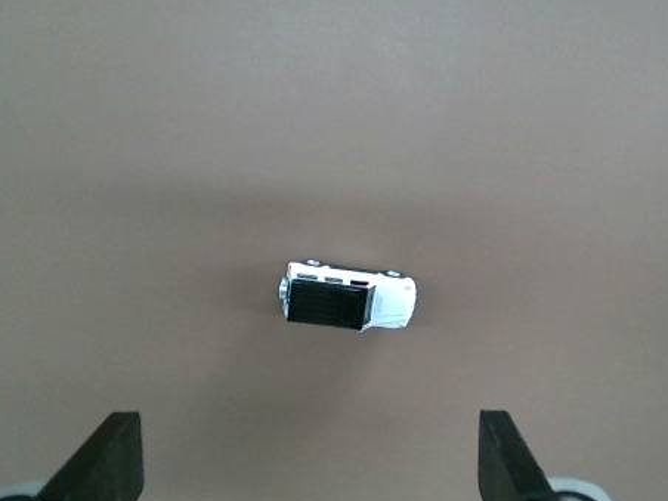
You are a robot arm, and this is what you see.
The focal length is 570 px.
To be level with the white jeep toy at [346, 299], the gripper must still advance 0.333 m.
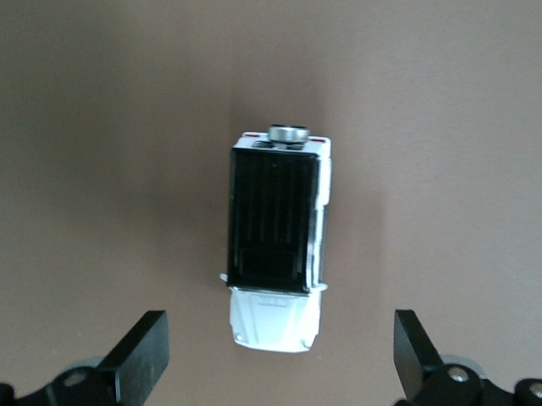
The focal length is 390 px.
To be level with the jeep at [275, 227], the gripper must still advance 0.008 m.
